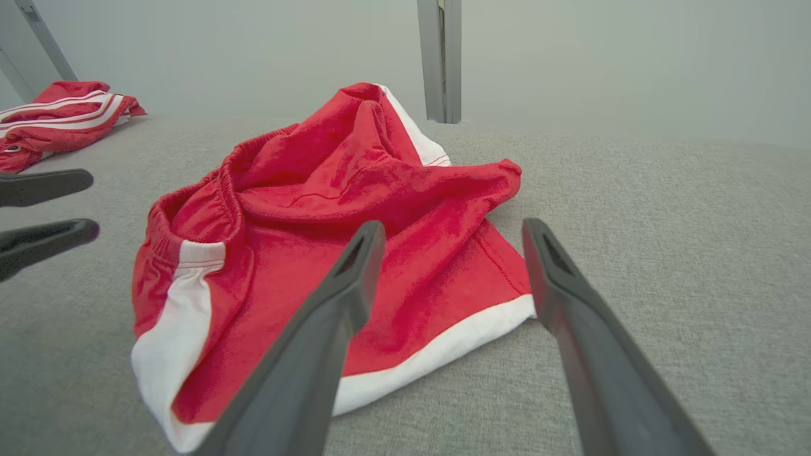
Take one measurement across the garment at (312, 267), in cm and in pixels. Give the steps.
Physical span ≈ 24.2 cm
Edge pixels: (131, 361), (516, 163)
Span in pixels = √((516 - 131)² + (361 - 163)²) = 433 px
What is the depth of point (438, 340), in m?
0.17
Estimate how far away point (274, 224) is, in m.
0.24
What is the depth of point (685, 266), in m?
0.22
